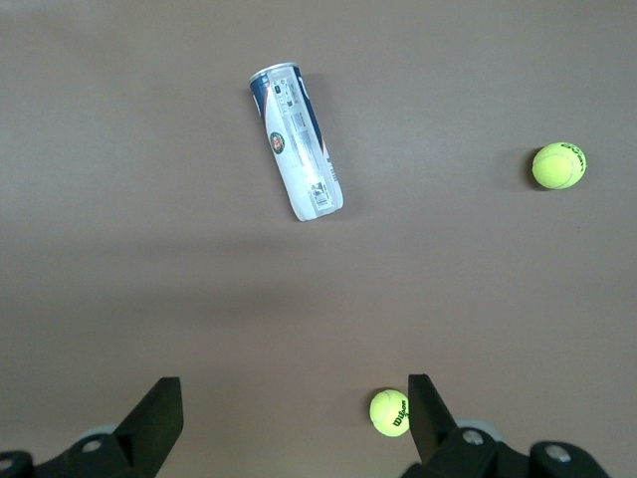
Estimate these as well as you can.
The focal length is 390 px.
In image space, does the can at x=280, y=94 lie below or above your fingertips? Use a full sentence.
The can at x=280, y=94 appears above the fingertips in the image.

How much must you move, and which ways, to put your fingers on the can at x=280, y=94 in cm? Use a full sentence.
Reaching the can means the fingers travel 4.0 centimeters left, 21.3 centimeters up and 37.5 centimeters forward.

